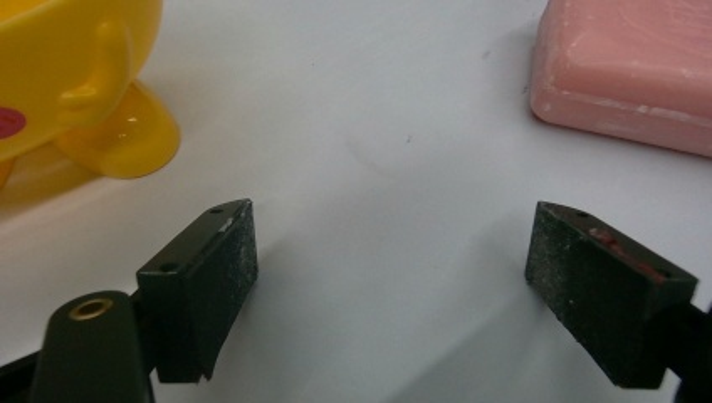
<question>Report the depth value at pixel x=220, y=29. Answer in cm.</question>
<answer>About 15.2 cm.</answer>
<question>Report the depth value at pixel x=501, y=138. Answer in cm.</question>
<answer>Roughly 12.5 cm from the viewpoint.</answer>
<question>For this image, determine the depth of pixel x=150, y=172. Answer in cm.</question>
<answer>It's 11.6 cm away.</answer>
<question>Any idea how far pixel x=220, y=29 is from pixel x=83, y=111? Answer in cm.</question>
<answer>My estimate is 8.5 cm.</answer>
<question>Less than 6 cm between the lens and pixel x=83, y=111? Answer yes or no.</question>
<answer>No</answer>
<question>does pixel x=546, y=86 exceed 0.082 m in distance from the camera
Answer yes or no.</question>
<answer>Yes</answer>
